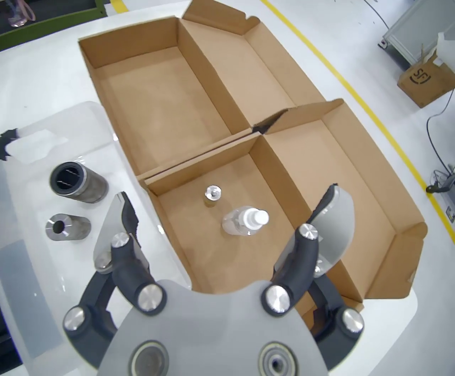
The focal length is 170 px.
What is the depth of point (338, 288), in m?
0.28
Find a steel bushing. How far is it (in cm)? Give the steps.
Pixel: (68, 226)
Edge pixels: (68, 214), (68, 240)
Span in pixels = 240 - 214 = 26 px
True span ≈ 3.7 cm
Depth = focal length * true span / span in pixels = 170 * 3.7 / 26 = 24.2 cm
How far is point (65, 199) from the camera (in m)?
0.28
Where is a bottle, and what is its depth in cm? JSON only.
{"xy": [245, 222], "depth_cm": 19.4}
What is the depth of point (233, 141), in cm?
29.2
